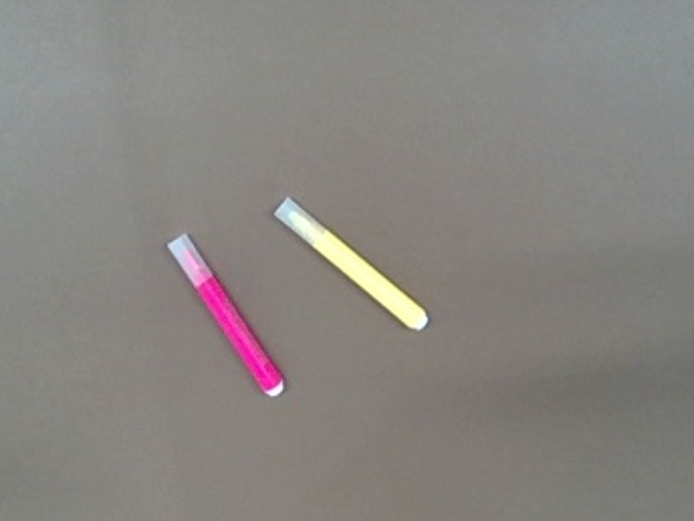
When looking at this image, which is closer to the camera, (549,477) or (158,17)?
(158,17)

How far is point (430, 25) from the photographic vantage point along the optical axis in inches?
20.75

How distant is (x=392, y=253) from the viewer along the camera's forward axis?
1.806 ft

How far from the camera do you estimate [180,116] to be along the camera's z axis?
20.80 inches

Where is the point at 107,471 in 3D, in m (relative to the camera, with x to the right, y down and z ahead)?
(-0.179, 0.158, 0.567)

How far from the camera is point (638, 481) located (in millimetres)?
589

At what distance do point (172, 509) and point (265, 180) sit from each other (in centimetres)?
25.7

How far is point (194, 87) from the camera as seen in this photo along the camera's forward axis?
52.6 cm

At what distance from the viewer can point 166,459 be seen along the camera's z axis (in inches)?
22.35

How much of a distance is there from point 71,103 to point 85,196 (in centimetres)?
6.2

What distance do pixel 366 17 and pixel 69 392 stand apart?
33.5cm

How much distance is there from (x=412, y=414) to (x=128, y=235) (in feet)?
0.792

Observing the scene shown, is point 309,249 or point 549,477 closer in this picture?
point 309,249

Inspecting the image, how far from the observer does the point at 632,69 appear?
538mm

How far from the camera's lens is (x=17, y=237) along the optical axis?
1.759 feet

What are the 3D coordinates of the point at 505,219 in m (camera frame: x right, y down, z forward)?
(0.109, -0.028, 0.551)

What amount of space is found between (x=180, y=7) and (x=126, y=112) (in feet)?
0.253

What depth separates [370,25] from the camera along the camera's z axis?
525mm

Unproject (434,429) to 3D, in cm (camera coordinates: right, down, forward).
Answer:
(6.5, 12.5, 57.4)

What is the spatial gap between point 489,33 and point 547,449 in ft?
0.983
